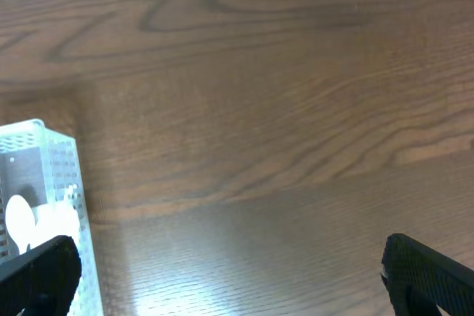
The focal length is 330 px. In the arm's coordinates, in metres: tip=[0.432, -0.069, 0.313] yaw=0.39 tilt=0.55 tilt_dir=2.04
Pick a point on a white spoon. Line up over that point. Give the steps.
White spoon: pixel (20, 217)
Going straight down, the gripper lands at: (236, 200)
Gap right in the picture ~ -0.277 m
Gap up in the picture ~ -0.026 m
Picture right, in the arm's axes = (cos(yaw), sin(yaw)) = (cos(0.39), sin(0.39)) = (0.925, 0.380)
Picture up, in the arm's axes = (-sin(yaw), cos(yaw)) = (-0.380, 0.925)
Move = gap right * picture right + gap up * picture up = -0.277 * (0.925, 0.380) + (-0.026) * (-0.380, 0.925) = (-0.246, -0.129) m
Target = tip + move = (0.432, -0.069) + (-0.246, -0.129) = (0.186, -0.198) m
Distance to move = sqrt((-0.246)**2 + (-0.129)**2) = 0.278 m
Lined up before the move (within 0.02 m)? 0.278 >= 0.02, so no
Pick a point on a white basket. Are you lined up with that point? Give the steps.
White basket: pixel (15, 158)
Going straight down, the gripper lands at: (236, 200)
Gap right in the picture ~ -0.298 m
Gap up in the picture ~ 0.050 m
Picture right, in the arm's axes = (cos(yaw), sin(yaw)) = (cos(0.39), sin(0.39)) = (0.925, 0.380)
Picture up, in the arm's axes = (-sin(yaw), cos(yaw)) = (-0.380, 0.925)
Move = gap right * picture right + gap up * picture up = -0.298 * (0.925, 0.380) + 0.050 * (-0.380, 0.925) = (-0.295, -0.067) m
Target = tip + move = (0.432, -0.069) + (-0.295, -0.067) = (0.137, -0.136) m
Distance to move = sqrt((-0.295)**2 + (-0.067)**2) = 0.303 m
Lined up (within 0.02 m)? 0.303 >= 0.02, so no
